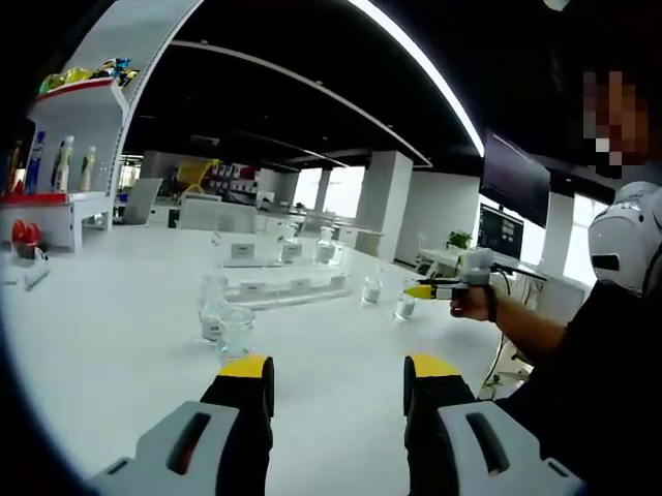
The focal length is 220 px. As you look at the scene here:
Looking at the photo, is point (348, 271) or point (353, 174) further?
point (353, 174)

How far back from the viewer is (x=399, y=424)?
17.7cm

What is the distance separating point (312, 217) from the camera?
9.654 feet

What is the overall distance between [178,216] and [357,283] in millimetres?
2153

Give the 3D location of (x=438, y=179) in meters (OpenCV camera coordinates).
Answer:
(2.454, -1.775, 4.764)

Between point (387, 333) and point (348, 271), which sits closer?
point (387, 333)

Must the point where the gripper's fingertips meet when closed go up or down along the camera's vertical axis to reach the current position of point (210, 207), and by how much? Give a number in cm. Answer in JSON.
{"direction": "up", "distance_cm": 29.3}

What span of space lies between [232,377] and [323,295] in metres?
0.433

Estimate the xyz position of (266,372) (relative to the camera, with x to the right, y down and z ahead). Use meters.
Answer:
(-0.034, 0.057, 0.088)

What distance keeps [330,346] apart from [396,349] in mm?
115

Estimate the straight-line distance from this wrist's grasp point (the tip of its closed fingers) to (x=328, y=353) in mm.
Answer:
199

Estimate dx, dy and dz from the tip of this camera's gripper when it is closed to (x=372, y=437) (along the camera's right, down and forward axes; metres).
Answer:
(0.037, 0.136, 0.033)

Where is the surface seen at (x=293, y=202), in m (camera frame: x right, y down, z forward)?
(-1.152, -1.277, 5.456)

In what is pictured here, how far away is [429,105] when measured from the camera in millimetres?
2495

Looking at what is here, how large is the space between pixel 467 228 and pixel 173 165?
730.7 centimetres

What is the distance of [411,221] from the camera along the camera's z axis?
522.8 cm

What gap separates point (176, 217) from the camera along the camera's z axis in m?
1.826

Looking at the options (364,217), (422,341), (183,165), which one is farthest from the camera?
(364,217)

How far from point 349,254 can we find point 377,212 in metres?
3.579

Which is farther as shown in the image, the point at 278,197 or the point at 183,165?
the point at 278,197

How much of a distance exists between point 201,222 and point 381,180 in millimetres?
4084

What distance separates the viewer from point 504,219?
883mm

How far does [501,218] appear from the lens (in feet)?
2.899

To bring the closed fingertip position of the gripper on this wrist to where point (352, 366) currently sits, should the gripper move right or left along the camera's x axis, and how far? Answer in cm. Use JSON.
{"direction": "right", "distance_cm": 2.3}

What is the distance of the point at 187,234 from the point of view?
81.9 centimetres

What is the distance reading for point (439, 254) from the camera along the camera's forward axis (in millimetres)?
2329

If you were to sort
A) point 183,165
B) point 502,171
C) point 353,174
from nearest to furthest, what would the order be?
point 502,171 < point 183,165 < point 353,174
